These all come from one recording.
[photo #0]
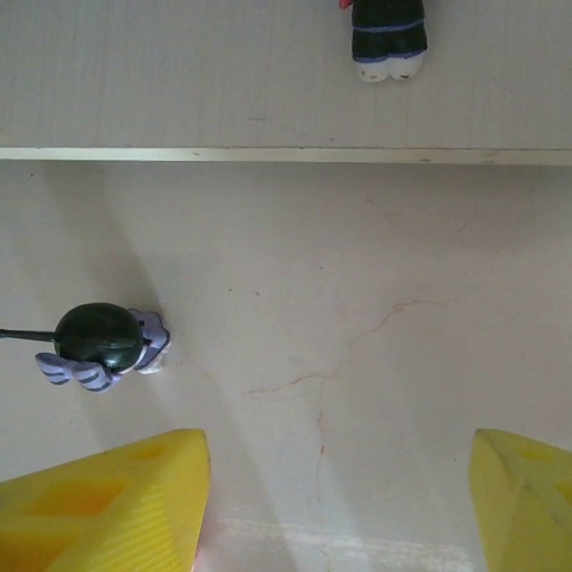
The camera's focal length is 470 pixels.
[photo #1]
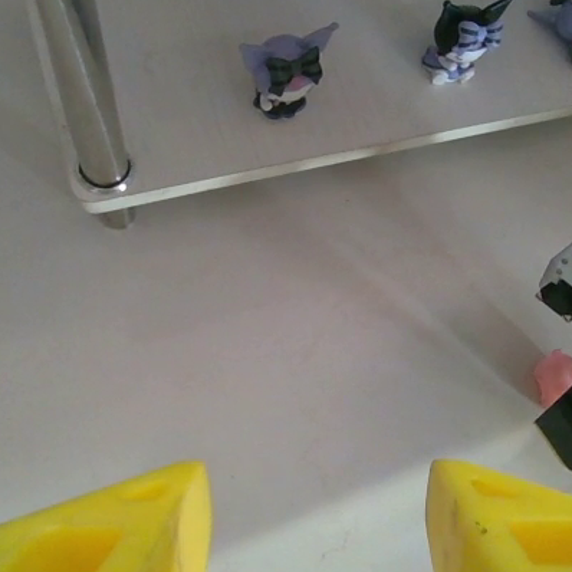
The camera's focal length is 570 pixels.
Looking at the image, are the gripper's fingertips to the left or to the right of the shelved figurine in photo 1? Left.
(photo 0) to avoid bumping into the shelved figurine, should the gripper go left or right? Right.
